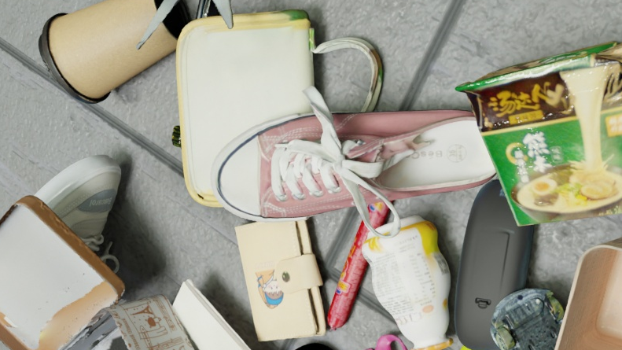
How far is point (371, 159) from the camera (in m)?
0.52
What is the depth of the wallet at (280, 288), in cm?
67.6
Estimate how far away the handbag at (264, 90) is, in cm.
63.8
